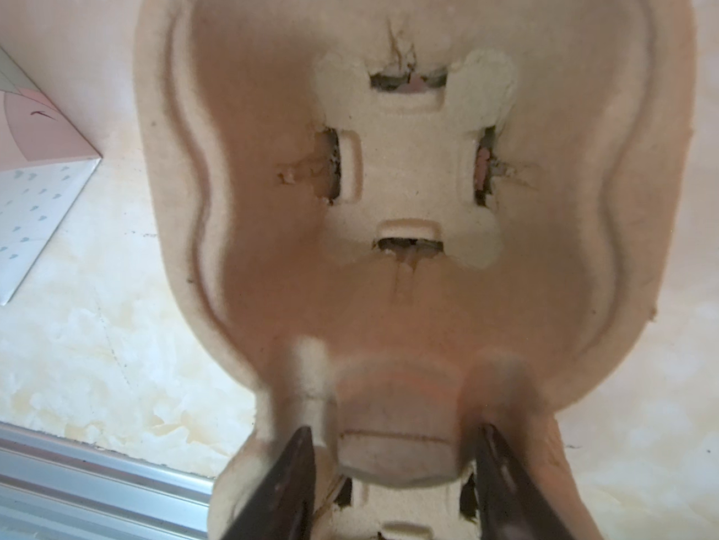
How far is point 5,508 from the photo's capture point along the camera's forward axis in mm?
291

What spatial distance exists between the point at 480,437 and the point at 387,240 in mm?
59

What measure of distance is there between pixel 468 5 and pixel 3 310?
28.1 centimetres

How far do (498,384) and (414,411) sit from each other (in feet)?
0.067

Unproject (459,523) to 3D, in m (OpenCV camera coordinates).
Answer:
(0.039, 0.089, 0.147)

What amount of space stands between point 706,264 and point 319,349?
14.7 cm

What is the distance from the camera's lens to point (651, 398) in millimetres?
153

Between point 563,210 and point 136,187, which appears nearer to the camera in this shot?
point 563,210

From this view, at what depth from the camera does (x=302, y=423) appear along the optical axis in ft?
0.322

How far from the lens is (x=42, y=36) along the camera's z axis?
16.9 centimetres

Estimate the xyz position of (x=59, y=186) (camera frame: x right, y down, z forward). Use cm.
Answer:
(-13.2, -3.6, 17.6)

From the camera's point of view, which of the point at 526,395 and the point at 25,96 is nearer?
the point at 526,395

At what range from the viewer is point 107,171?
0.184 metres

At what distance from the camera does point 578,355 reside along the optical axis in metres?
0.076

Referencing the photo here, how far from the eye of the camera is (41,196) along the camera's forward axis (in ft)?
0.563

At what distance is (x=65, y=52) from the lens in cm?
16.8

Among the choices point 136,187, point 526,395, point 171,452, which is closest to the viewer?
point 526,395

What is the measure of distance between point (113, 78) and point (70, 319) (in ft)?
0.413

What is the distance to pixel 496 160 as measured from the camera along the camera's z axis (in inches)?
3.92

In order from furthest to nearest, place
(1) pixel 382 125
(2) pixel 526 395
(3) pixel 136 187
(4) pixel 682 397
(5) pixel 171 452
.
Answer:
(5) pixel 171 452 > (3) pixel 136 187 > (4) pixel 682 397 > (1) pixel 382 125 > (2) pixel 526 395

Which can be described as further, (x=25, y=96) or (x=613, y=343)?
(x=25, y=96)

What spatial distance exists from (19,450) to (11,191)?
0.194 m

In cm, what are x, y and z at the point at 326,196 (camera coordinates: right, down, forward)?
(-1.0, -2.2, 11.5)
